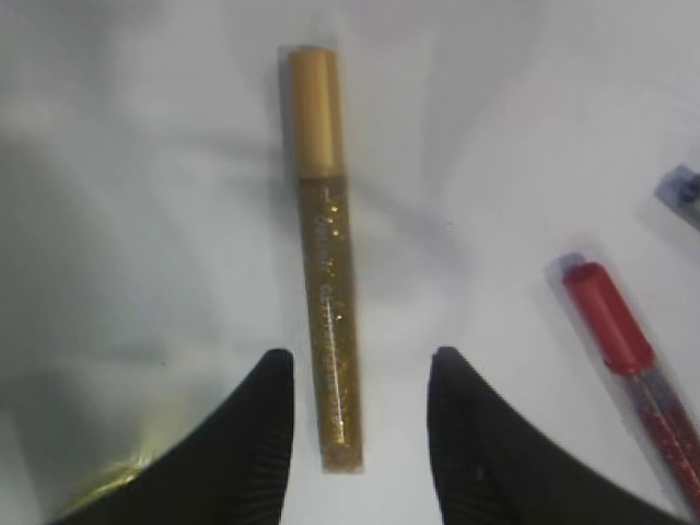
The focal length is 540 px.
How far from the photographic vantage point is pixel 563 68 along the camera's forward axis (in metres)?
0.146

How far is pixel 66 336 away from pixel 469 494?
14.0 centimetres

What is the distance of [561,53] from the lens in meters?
0.145

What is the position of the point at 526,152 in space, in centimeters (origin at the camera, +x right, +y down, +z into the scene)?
(5.0, -2.6, 15.3)

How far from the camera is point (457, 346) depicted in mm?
170

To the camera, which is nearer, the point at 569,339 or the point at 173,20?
the point at 173,20

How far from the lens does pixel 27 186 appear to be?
15.9 cm

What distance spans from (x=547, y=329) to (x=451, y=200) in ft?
0.169

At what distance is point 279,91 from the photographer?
0.150 metres

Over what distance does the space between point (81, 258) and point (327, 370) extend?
82mm

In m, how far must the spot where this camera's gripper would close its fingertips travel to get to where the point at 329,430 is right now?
0.056

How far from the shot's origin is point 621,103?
0.149 meters

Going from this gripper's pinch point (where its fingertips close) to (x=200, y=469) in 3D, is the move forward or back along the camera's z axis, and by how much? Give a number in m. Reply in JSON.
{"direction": "back", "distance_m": 0.047}

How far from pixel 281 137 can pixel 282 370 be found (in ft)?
0.241

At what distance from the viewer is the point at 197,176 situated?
157 mm

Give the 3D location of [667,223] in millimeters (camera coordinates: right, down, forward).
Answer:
(92, -6, 158)

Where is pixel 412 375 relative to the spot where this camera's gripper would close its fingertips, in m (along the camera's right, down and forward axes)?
(0.018, 0.010, 0.053)

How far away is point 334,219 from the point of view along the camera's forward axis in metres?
0.150

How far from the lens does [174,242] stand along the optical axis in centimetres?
16.3

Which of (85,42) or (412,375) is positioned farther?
(412,375)

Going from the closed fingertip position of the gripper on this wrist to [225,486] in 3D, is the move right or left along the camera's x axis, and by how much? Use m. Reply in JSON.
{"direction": "left", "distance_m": 0.018}

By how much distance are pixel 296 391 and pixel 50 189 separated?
0.317 feet

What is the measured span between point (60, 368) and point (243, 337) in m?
0.061

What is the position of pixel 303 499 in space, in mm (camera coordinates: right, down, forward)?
(-16, 89, 188)

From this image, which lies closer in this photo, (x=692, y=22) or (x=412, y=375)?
(x=692, y=22)
